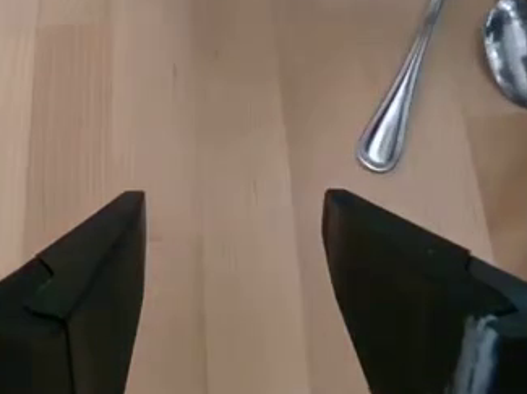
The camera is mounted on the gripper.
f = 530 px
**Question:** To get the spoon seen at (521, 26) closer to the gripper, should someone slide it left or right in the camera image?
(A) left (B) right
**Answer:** (A)

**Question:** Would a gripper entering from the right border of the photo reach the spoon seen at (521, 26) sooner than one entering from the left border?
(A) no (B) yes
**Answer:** (B)

